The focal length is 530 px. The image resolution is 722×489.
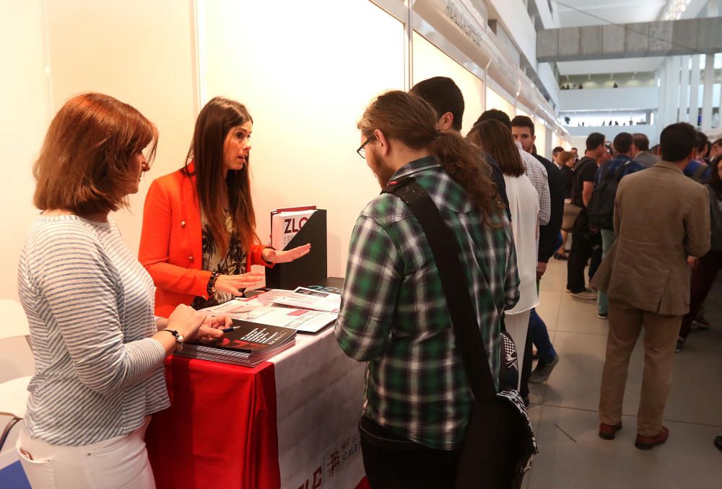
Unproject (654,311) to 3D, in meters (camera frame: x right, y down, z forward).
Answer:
(1.41, 0.32, 2.56)

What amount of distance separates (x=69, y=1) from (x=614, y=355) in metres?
2.88

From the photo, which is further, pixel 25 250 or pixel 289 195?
pixel 289 195

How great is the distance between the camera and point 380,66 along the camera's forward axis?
391 cm

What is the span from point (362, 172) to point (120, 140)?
116 inches

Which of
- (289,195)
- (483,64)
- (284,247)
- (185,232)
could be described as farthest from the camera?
(483,64)

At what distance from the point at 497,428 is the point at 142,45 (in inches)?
75.3

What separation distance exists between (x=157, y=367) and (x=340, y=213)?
2.51m

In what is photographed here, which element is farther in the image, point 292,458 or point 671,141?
point 671,141

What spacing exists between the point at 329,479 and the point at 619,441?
1934 millimetres

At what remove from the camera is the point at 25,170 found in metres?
1.91

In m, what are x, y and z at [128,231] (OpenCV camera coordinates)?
(-0.92, -0.05, 2.12)

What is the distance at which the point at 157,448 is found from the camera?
138 centimetres

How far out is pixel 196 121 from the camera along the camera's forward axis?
215 centimetres

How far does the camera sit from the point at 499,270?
128cm

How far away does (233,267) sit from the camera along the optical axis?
202 centimetres

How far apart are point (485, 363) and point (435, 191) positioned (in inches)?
15.1

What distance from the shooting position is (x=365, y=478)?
190 centimetres

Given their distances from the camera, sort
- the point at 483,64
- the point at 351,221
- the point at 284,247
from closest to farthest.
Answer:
the point at 284,247
the point at 351,221
the point at 483,64

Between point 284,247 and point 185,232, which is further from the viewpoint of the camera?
point 284,247

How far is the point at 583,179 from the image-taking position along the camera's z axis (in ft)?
18.6

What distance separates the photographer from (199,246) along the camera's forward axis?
1857 millimetres

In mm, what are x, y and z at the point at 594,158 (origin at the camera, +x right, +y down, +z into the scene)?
(2592, -957, 5914)
